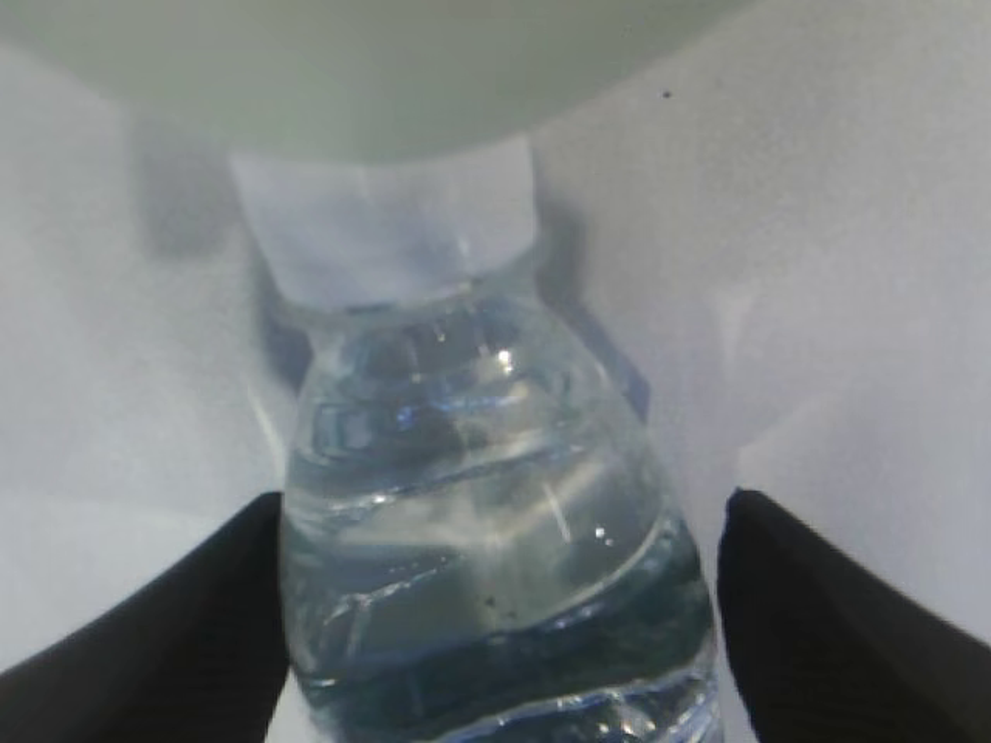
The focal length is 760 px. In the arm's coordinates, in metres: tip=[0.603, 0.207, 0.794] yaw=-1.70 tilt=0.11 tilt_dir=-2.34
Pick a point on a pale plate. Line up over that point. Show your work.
Pale plate: at (386, 64)
Where the gripper would land: (500, 475)
Gap right in the picture ≈ -0.017 m
Gap up in the picture ≈ 0.070 m
Picture right, in the arm's axes = (cos(yaw), sin(yaw)) = (cos(-1.70), sin(-1.70)) = (-0.129, -0.992)
Picture up, in the arm's axes = (-sin(yaw), cos(yaw)) = (0.992, -0.129)
Move = gap right × picture right + gap up × picture up = -0.017 × (-0.129, -0.992) + 0.070 × (0.992, -0.129) = (0.072, 0.008) m
Goal = tip + move = (0.603, 0.207) + (0.072, 0.008) = (0.675, 0.215) m
Length of the move = √(0.072² + 0.008²) = 0.072 m
Lined up already (within 0.02 m)? 0.072 ≥ 0.02, so no
